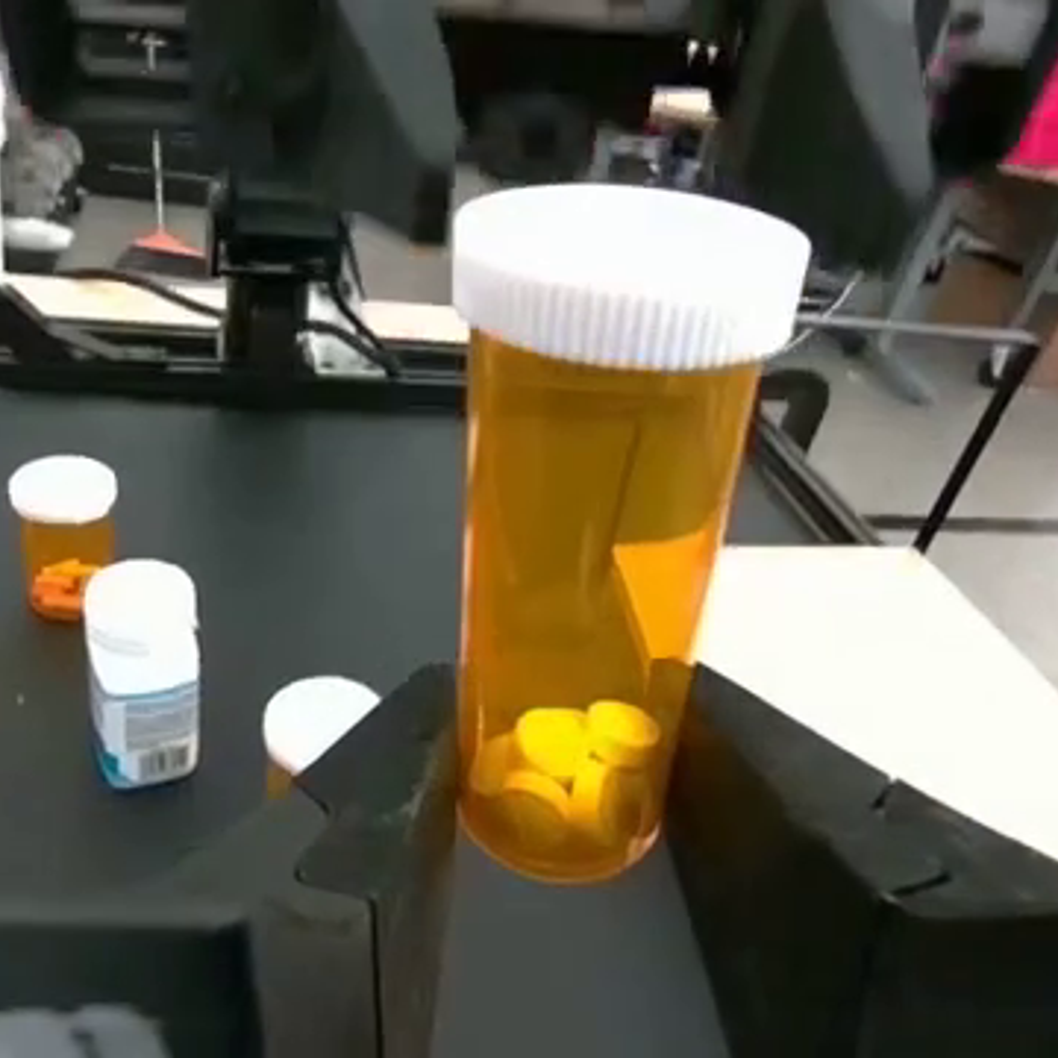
Would pushing the white cap at (615,277) away from the white bottle at (139,598) send it rightward in this image?
(A) no
(B) yes
B
If the image were wrongly displayed as its mirror image, which way would one look from the white cap at (615,277) to find the white bottle at (139,598), right or left?
(A) left
(B) right
B
With focus locked on the white bottle at (139,598), does the white cap at (615,277) sit in front of the focus or behind the focus?
(A) behind the focus
(B) in front of the focus
B
